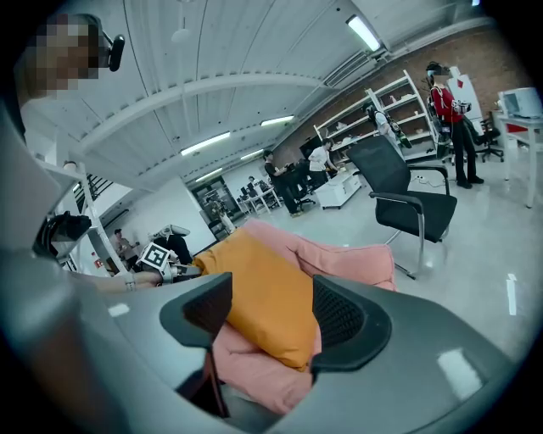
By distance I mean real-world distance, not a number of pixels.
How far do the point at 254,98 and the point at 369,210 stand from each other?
3256mm

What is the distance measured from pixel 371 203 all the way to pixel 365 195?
0.386 metres

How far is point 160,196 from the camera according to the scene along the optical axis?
11.689 ft

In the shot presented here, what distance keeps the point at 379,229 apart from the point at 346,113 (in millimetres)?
3489

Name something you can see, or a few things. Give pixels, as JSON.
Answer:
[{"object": "cushion", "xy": [263, 297]}]

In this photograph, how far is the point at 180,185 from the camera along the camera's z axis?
3949mm

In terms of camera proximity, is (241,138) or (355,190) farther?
(241,138)

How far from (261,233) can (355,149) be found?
2.883 ft

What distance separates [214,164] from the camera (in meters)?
4.751

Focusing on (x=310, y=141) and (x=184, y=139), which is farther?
(x=310, y=141)

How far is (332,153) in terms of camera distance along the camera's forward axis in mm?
3897

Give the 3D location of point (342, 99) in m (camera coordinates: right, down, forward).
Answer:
(2.115, -3.382, 2.855)

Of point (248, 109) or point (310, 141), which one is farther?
point (310, 141)

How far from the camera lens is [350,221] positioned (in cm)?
171.8

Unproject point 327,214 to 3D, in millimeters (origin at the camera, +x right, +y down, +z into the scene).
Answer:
(1034, 49, 2316)

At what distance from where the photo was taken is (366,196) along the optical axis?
2057 millimetres

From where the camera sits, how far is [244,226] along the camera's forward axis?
2.373 feet

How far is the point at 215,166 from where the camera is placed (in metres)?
4.773
